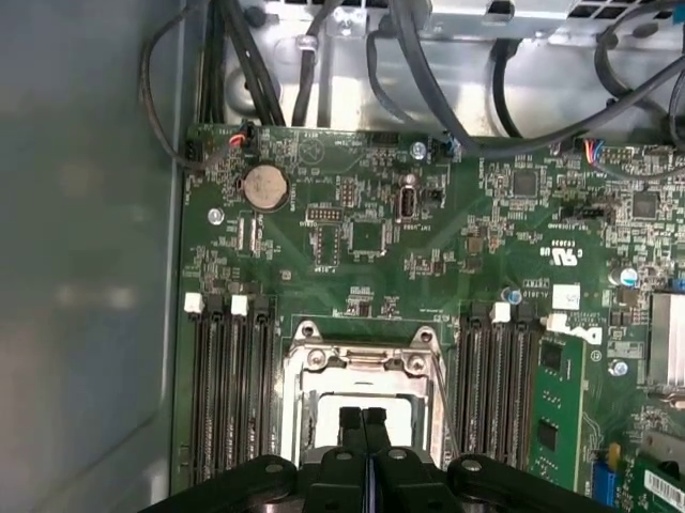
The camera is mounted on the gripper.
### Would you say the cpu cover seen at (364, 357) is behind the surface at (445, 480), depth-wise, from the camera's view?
Yes.

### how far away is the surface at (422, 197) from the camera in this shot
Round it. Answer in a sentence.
The distance between the lens and the surface at (422, 197) is 20 centimeters.

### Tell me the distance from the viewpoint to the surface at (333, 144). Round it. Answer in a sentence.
The distance from the camera to the surface at (333, 144) is 20 centimeters.

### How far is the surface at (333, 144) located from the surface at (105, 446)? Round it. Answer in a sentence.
The distance separating the surface at (333, 144) and the surface at (105, 446) is roughly 15 centimeters.

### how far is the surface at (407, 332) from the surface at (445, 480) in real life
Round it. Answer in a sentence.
distance from the surface at (445, 480) to the surface at (407, 332) is roughly 10 centimeters

